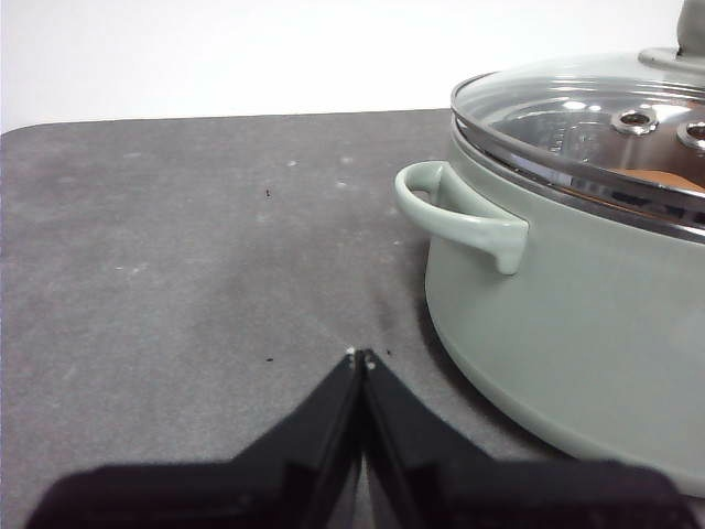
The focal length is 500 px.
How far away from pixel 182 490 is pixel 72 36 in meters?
0.751

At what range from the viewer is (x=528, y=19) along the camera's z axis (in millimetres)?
724

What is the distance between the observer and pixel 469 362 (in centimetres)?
25.5

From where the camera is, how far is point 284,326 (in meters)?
0.327

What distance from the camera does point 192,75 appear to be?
68.5 centimetres

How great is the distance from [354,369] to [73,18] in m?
0.710

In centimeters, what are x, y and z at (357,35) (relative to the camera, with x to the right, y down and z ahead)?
(-0.5, -31.8, 69.6)

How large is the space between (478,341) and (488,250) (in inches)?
2.38

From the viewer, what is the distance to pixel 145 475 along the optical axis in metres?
0.056

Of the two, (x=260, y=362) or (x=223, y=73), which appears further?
(x=223, y=73)

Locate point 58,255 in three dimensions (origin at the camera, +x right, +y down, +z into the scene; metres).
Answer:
(-0.238, -0.008, 0.396)

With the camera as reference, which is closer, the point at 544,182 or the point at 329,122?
the point at 544,182

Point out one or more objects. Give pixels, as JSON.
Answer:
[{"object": "potato", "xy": [668, 179]}]

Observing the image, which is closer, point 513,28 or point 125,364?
point 125,364

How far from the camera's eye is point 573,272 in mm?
189

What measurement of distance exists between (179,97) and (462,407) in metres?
0.608

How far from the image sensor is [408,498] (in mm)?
72

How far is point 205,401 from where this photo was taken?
27.3 cm
